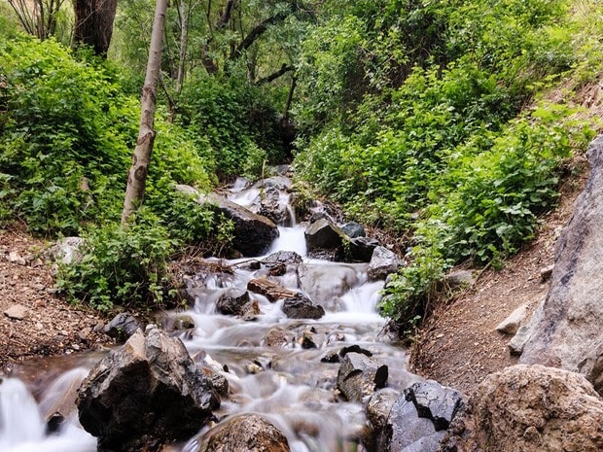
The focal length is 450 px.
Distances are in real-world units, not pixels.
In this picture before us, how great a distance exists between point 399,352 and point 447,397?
6.06 feet

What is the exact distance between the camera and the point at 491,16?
938 centimetres

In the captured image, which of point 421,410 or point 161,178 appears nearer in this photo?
point 421,410

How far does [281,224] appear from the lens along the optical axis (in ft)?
35.6

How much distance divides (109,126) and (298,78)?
8666mm

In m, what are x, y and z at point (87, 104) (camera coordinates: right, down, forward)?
(-3.89, -2.20, 8.48)

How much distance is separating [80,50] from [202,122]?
13.4ft

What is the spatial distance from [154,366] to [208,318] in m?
2.84

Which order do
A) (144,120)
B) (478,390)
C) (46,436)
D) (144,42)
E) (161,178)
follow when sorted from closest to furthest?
(478,390)
(46,436)
(144,120)
(161,178)
(144,42)

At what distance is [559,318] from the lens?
3.38 m

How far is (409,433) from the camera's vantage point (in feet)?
11.3

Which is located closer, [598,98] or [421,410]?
[421,410]

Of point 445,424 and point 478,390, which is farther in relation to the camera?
point 445,424

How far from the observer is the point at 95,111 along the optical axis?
8695mm

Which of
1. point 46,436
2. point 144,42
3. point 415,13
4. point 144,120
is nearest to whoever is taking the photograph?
point 46,436

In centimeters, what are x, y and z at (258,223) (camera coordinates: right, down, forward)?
(-89, -5, 940)

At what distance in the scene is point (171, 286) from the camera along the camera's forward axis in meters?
6.59

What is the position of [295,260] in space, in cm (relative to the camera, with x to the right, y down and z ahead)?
(-12, 68, 884)

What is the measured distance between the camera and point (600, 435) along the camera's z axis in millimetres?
2077

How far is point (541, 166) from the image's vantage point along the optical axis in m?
5.57

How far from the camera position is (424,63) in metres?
11.4

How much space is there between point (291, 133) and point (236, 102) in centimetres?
256

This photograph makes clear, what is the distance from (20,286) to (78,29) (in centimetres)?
983
